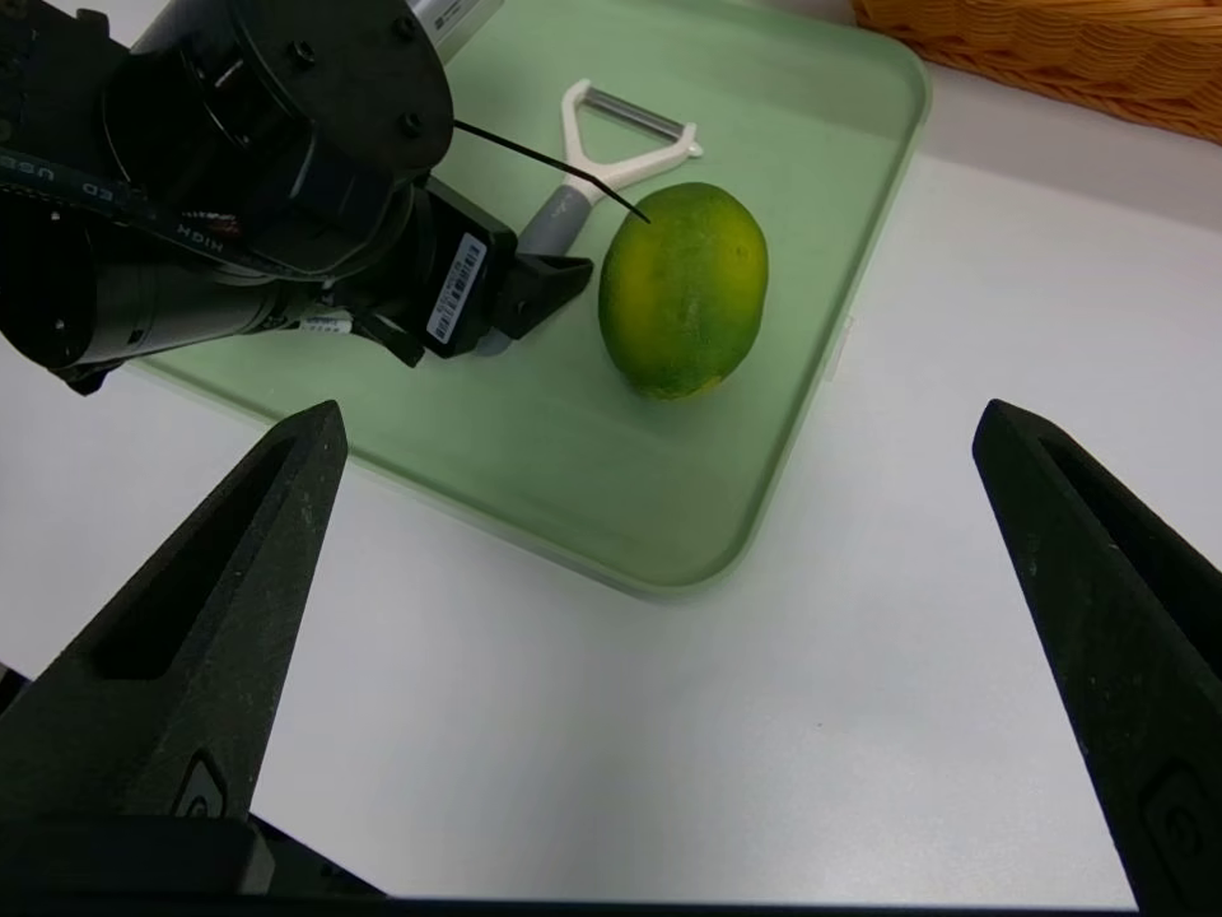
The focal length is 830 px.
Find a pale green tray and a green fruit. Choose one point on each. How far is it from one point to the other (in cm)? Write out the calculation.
Pale green tray: at (621, 482), depth: about 33.9 cm
Green fruit: at (684, 269), depth: about 29.2 cm
Offset across the image: about 7.9 cm
Depth offset = 33.9 - 29.2 = 4.7 cm
Distance = sqrt(offset across the image^2 + depth offset^2) = sqrt(7.9^2 + 4.7^2) = 9.2 cm
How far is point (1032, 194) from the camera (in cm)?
34.8
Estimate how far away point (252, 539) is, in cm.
9.1
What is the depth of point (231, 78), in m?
0.176
